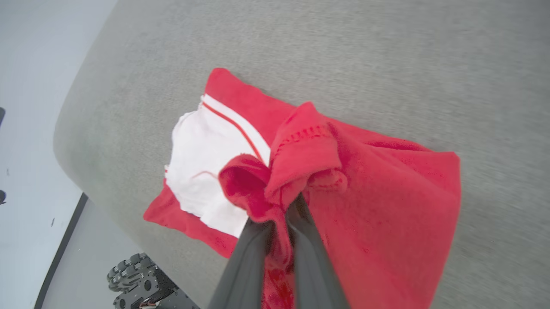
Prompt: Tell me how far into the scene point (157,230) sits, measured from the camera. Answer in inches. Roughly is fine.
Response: 10 in

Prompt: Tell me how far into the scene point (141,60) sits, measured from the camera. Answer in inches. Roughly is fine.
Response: 13 in

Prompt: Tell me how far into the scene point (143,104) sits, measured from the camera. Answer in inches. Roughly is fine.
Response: 12 in

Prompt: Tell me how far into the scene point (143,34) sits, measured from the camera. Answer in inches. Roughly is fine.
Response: 14 in

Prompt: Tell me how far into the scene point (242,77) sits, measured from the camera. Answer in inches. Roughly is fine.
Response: 10 in

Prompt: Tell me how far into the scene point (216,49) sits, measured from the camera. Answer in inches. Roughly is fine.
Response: 11 in

